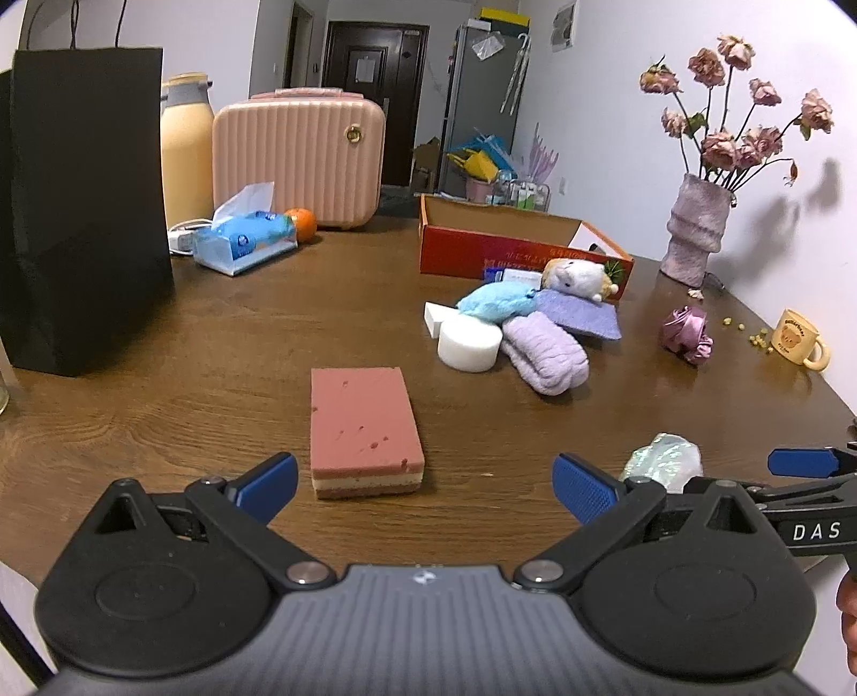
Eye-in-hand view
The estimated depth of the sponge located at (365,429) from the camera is 26 centimeters.
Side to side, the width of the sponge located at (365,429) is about 7 centimeters.
